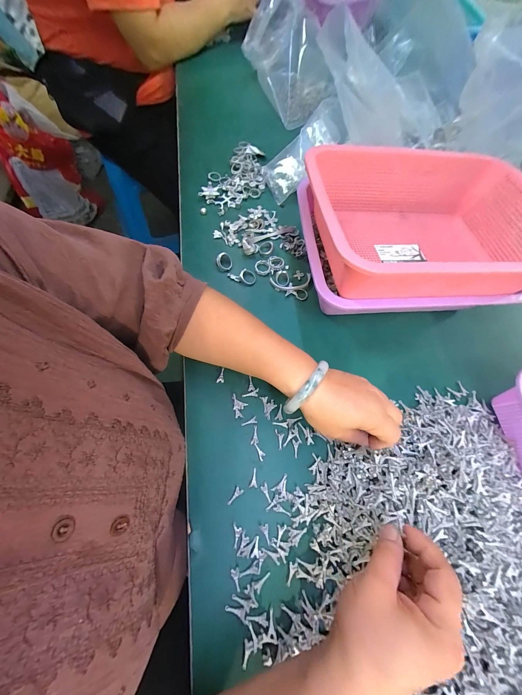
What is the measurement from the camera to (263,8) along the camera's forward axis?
19.61 inches

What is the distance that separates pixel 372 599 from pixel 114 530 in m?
0.19

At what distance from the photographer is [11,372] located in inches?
6.01

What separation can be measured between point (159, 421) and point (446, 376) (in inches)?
15.36

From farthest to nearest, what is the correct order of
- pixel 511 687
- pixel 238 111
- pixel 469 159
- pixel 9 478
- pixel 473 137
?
pixel 238 111
pixel 473 137
pixel 469 159
pixel 511 687
pixel 9 478

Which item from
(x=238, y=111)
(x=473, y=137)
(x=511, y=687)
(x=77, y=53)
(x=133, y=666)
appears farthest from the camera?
(x=77, y=53)

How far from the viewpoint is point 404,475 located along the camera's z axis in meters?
0.28

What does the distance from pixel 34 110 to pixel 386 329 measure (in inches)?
57.96

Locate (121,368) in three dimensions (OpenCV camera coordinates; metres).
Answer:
(-0.128, 0.019, 0.235)

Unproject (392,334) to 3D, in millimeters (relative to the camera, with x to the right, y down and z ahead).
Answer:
(194, -19, 377)

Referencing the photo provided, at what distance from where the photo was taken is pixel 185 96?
19.39 inches

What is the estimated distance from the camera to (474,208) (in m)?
0.41

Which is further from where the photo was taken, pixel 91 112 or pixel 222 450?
pixel 91 112

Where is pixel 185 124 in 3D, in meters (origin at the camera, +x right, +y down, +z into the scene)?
(-0.138, -0.408, 0.467)

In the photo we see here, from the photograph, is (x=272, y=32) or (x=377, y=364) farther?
(x=272, y=32)

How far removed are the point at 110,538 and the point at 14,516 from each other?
0.209 ft

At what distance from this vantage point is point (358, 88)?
362 mm

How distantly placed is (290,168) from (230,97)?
225 mm

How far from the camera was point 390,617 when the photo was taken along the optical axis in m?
0.17

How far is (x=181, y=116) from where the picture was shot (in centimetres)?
47.8

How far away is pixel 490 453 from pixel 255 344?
0.31 meters

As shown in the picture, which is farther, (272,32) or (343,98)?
(272,32)

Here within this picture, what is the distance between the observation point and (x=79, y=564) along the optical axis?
0.17m
